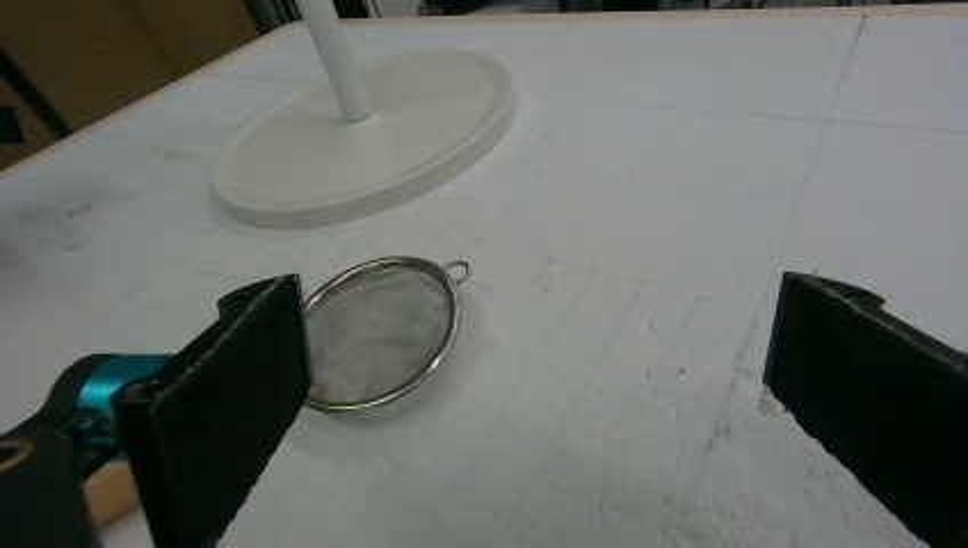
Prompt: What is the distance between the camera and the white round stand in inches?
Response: approx. 11.9 in

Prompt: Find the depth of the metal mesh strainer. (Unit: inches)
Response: approx. 7.8 in

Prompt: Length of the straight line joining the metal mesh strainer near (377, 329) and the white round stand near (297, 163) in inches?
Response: approx. 6.1 in

